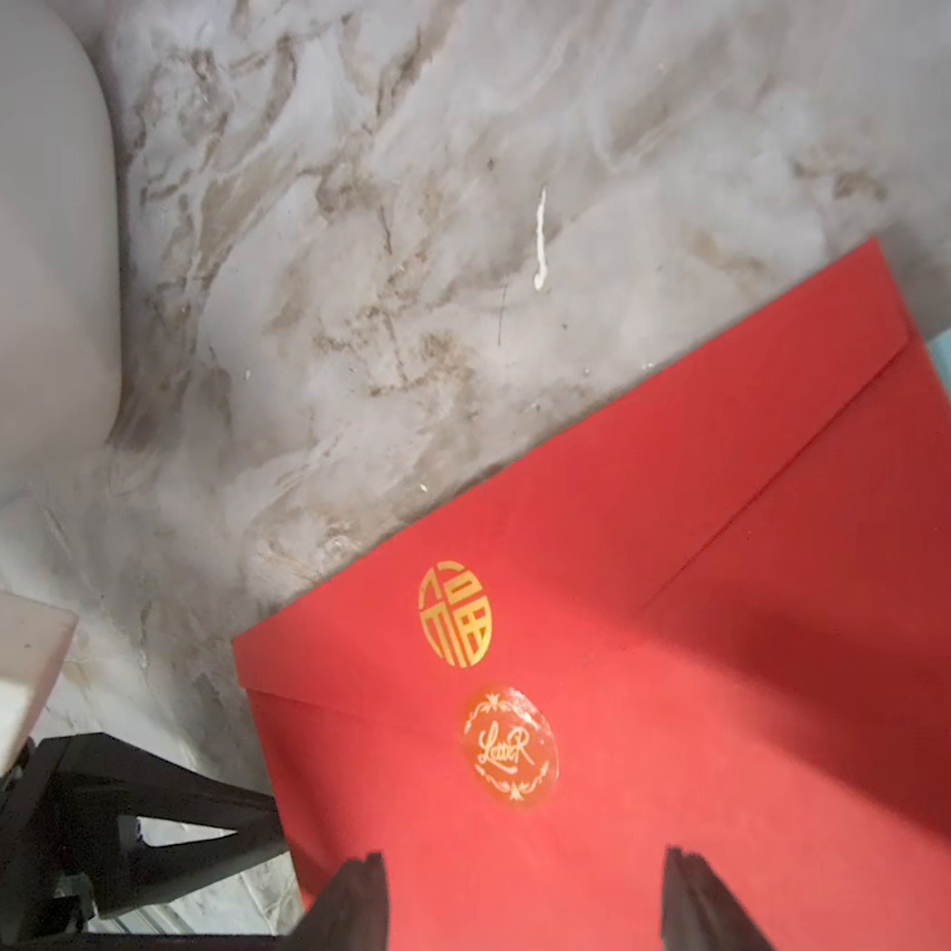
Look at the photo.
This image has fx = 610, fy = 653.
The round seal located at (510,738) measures 3 centimetres across.
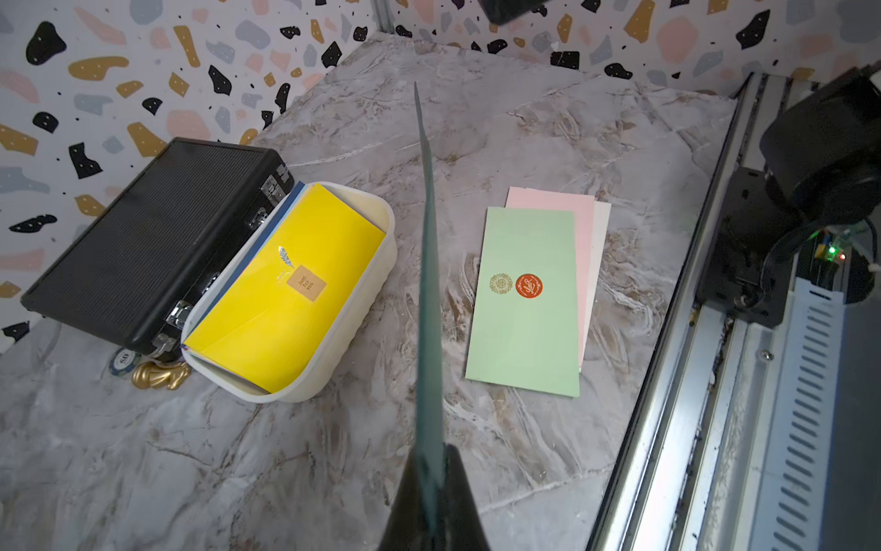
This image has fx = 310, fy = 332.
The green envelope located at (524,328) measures 11 centimetres across.
